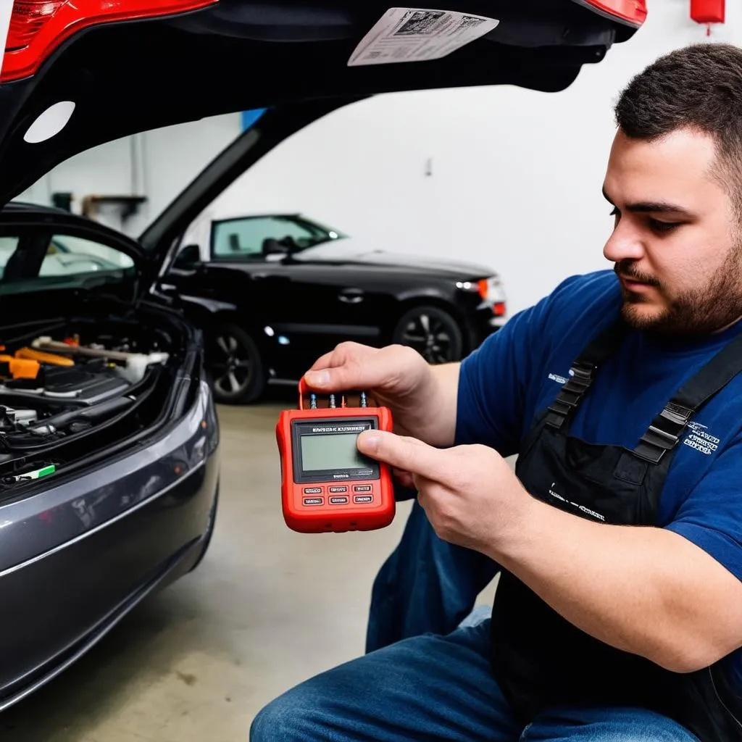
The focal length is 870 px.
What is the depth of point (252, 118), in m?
7.500
